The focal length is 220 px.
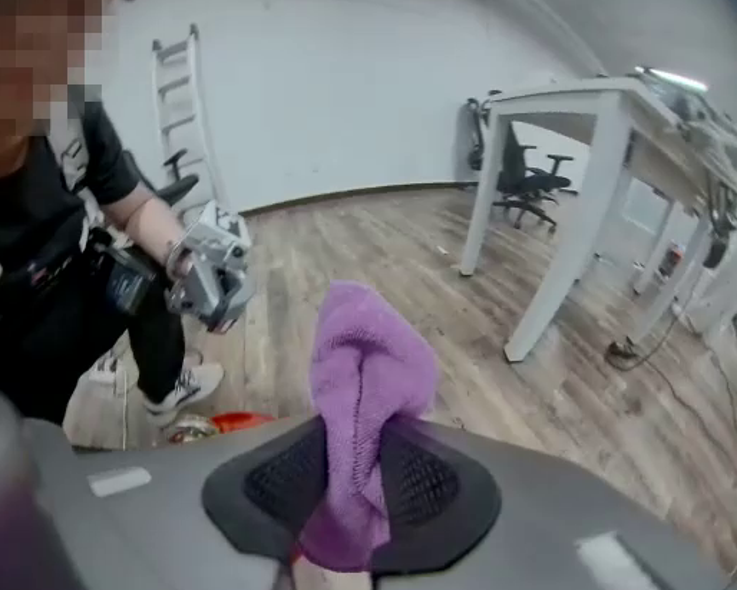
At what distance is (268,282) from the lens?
3.406 ft

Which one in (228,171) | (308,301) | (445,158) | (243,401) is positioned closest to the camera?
(243,401)

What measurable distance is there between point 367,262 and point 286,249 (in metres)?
0.57

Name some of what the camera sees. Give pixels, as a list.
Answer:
- extinguisher [231,418]
- cloth [366,364]
- ladder [177,103]

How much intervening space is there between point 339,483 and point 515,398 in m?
0.64

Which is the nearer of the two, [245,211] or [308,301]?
[308,301]

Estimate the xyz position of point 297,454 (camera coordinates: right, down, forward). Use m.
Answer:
(-0.026, 0.060, 0.066)

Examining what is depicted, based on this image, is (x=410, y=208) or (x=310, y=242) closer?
(x=310, y=242)

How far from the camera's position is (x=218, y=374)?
0.60 meters

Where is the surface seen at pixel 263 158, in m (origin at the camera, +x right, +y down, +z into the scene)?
(-0.986, -1.323, 1.762)

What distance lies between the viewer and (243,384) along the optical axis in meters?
0.59

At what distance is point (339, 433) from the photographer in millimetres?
88

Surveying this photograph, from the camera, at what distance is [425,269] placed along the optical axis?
1061mm

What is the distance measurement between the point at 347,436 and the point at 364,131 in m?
2.57

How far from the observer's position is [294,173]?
195.5cm

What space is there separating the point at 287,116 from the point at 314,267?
65.75 inches

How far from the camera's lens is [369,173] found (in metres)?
2.23

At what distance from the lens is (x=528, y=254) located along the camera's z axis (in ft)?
3.97
